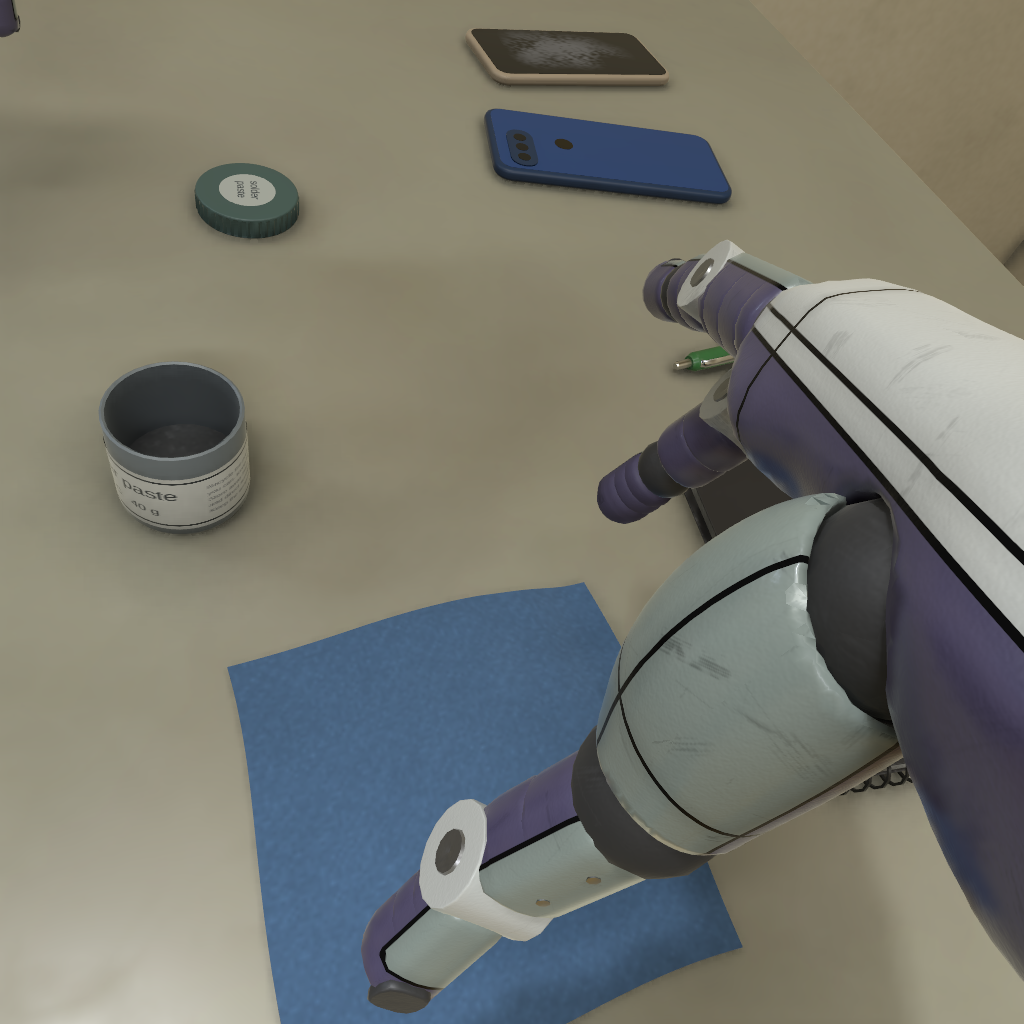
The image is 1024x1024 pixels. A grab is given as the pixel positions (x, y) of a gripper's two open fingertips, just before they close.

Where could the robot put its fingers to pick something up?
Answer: [[79, 477], [276, 453]]

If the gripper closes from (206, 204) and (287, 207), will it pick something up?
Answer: No

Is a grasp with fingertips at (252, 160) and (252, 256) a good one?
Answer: Yes

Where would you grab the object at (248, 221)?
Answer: [[173, 202], [318, 209]]

